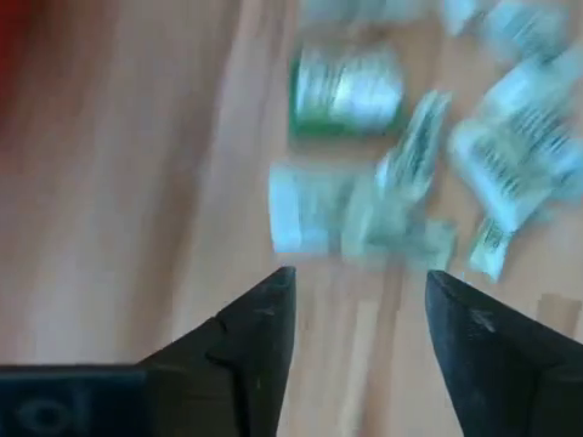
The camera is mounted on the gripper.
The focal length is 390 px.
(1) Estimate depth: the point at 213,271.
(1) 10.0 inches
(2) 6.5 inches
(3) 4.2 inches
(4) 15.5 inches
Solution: 2
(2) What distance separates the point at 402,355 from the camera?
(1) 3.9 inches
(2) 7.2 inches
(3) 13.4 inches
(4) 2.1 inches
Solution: 2
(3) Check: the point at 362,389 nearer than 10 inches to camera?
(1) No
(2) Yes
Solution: 2
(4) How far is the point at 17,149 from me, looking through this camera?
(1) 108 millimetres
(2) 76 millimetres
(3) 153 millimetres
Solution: 3
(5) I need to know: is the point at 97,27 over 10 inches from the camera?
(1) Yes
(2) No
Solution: 2
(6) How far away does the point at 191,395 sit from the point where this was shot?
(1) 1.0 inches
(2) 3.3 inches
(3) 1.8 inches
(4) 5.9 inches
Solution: 3
